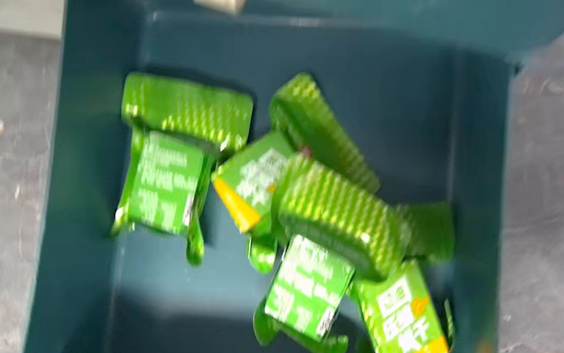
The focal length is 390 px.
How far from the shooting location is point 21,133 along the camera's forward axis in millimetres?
244

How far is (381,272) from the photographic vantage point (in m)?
0.176

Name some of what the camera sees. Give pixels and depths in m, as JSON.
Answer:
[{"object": "open bottom drawer", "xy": [174, 333], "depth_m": 0.212}]

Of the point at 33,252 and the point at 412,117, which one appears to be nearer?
the point at 412,117

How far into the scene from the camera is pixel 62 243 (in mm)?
190

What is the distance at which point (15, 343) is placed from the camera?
0.226m

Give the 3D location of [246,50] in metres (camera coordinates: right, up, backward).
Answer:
(-0.020, 0.066, -0.225)

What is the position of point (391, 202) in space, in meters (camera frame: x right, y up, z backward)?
(0.058, -0.013, -0.202)

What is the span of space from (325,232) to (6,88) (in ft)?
0.710

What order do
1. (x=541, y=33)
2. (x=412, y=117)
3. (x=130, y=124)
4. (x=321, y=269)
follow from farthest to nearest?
(x=130, y=124)
(x=412, y=117)
(x=321, y=269)
(x=541, y=33)

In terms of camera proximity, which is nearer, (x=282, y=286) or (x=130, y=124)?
(x=282, y=286)

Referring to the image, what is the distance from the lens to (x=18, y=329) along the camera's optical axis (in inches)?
8.94

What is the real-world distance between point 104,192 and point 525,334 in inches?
9.05

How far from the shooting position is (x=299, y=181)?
0.610ft

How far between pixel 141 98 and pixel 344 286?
14.2cm

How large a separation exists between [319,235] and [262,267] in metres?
0.039

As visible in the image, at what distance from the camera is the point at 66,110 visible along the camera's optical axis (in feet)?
0.613

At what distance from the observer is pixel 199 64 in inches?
8.98
